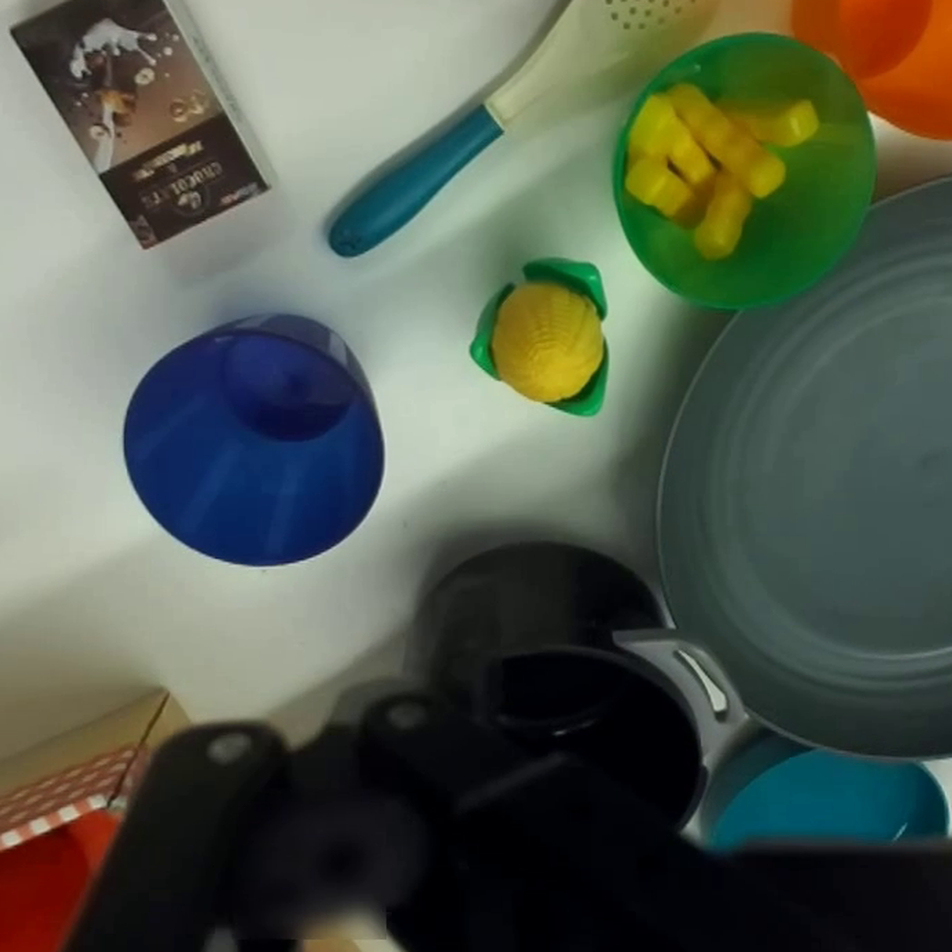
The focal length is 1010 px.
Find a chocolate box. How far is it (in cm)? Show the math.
Position in the image: (149, 116)
Edge pixels: (76, 142), (214, 68)
Span in the image = √((214 − 76)² + (142 − 68)²) = 157 px
Physical span ≈ 5.1 cm
Distance = focal length × physical span / span in the image = 1010 × 5.1 / 157 = 32.8 cm
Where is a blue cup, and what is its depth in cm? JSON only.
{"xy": [254, 449], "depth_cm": 38.2}
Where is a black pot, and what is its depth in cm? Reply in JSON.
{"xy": [531, 607], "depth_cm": 35.5}
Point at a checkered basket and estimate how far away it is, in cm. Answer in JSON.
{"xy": [31, 799], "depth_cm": 35.0}
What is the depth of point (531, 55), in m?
0.341
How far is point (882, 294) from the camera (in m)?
0.391
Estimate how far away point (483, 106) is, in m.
0.343
